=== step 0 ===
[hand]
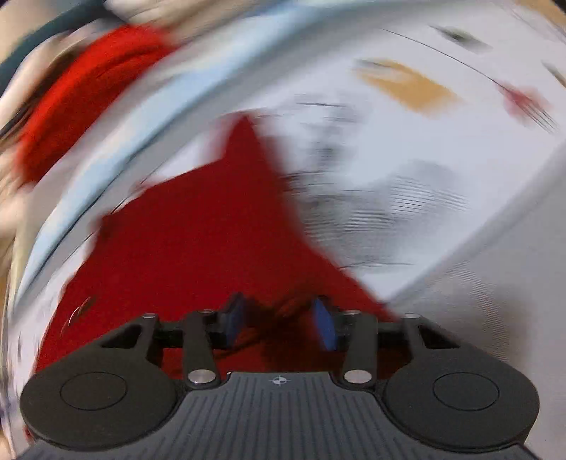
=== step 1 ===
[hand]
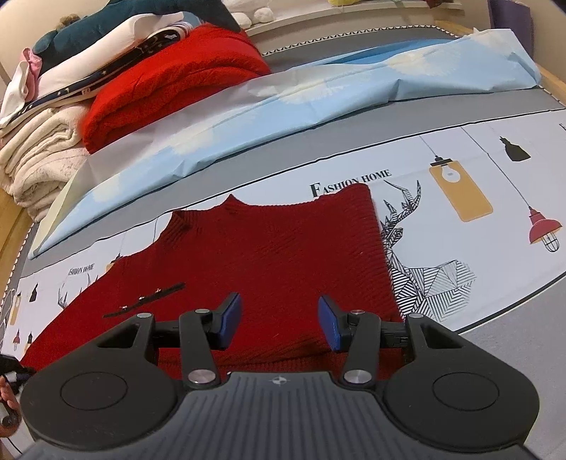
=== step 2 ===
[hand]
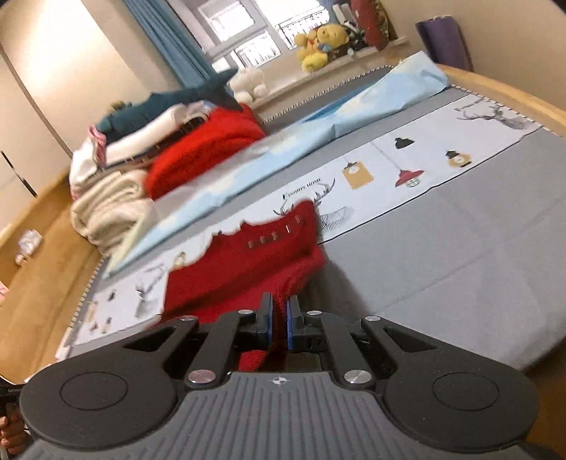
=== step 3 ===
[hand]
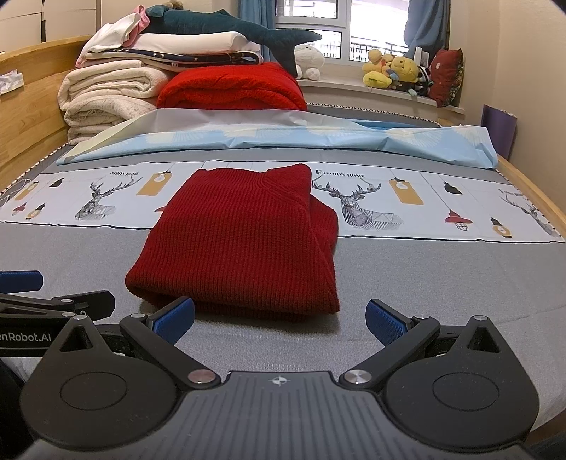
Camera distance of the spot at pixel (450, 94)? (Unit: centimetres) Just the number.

112

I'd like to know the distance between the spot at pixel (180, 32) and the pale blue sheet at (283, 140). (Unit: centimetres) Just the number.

74

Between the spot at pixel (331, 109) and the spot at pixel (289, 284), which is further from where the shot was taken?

spot at pixel (331, 109)

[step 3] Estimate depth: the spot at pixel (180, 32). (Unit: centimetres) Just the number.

84

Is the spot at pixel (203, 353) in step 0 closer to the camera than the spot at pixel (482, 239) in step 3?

Yes.

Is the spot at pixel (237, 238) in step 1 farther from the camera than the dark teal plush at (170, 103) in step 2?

No.

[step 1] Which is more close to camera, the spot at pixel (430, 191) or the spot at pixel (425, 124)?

spot at pixel (430, 191)

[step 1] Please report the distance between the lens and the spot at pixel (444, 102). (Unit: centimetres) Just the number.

43

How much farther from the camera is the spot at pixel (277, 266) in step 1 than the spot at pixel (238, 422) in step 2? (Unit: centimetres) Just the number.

28

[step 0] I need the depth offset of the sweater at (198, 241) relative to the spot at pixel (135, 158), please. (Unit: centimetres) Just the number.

-22

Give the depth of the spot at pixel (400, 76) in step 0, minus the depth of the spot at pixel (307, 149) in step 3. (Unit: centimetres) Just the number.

-54

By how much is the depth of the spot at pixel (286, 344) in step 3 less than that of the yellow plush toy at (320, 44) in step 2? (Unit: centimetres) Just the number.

95

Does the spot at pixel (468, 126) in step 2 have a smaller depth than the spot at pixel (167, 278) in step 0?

No.

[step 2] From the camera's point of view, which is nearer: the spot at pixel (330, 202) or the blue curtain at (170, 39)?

spot at pixel (330, 202)

